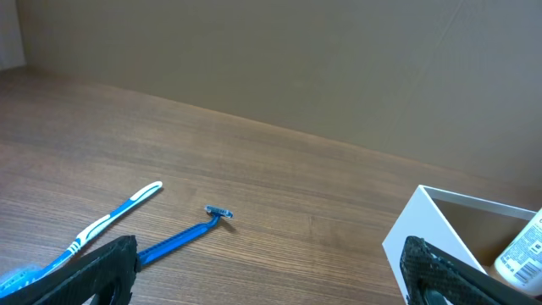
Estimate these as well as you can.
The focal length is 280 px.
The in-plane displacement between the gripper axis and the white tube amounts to 11in to the right and 7in down.
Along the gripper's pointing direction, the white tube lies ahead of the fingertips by 6in.
